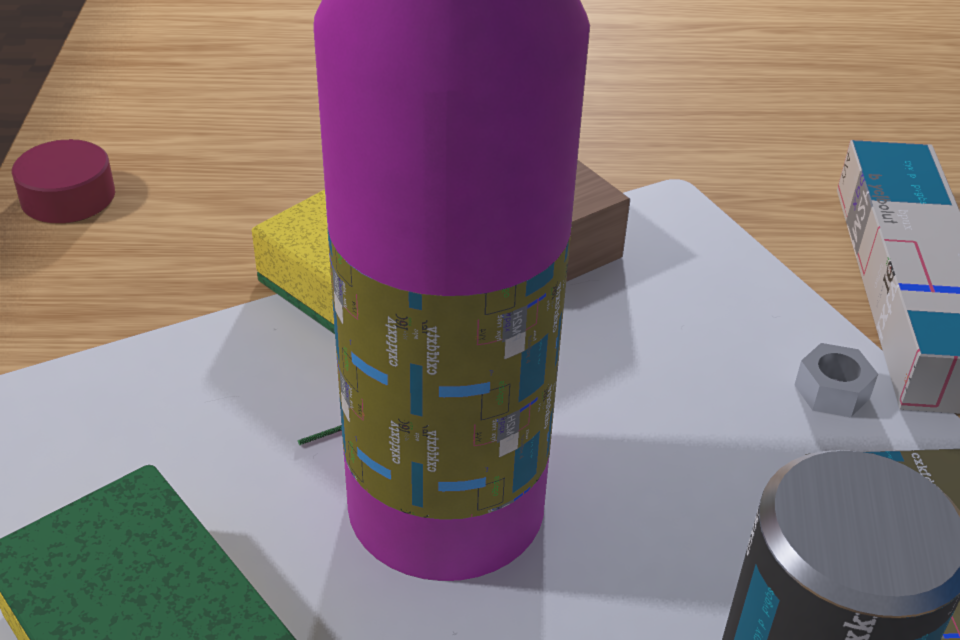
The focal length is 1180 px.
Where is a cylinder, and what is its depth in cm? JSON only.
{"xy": [63, 181], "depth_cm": 66.8}
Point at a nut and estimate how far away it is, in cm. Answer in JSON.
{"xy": [841, 369], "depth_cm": 58.9}
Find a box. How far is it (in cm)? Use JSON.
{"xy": [908, 265], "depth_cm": 60.7}
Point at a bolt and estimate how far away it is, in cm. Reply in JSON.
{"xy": [320, 435], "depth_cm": 55.2}
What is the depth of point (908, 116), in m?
0.795
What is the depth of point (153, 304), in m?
0.626
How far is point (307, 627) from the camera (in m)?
0.475
